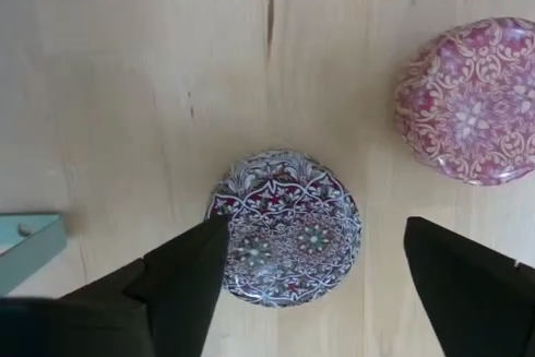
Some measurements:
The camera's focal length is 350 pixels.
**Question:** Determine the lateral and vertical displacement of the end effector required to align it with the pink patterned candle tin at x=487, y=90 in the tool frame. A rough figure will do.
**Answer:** right by 68 millimeters, then up by 38 millimeters

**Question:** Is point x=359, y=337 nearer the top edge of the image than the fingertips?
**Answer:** no

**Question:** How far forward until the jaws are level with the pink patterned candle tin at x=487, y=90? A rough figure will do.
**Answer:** 40 millimeters

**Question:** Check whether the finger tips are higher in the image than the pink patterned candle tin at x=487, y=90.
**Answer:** no

